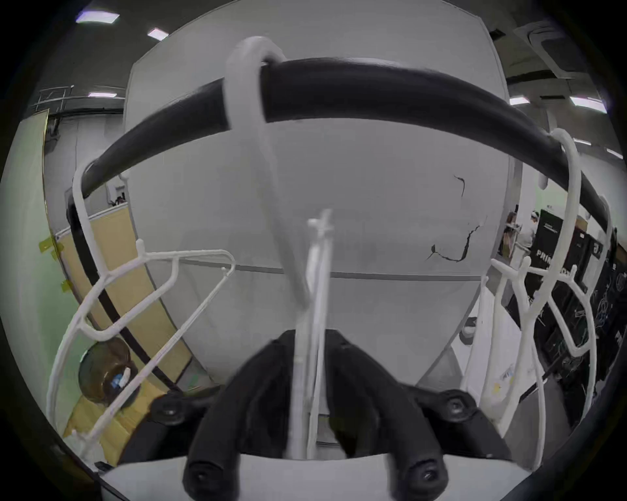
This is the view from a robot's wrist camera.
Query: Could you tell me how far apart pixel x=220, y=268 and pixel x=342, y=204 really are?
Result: 36.4 centimeters
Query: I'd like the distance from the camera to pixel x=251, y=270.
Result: 45.5 centimeters
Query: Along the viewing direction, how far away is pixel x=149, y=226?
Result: 46.4 centimeters
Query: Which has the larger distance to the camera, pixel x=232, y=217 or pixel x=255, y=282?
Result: pixel x=255, y=282
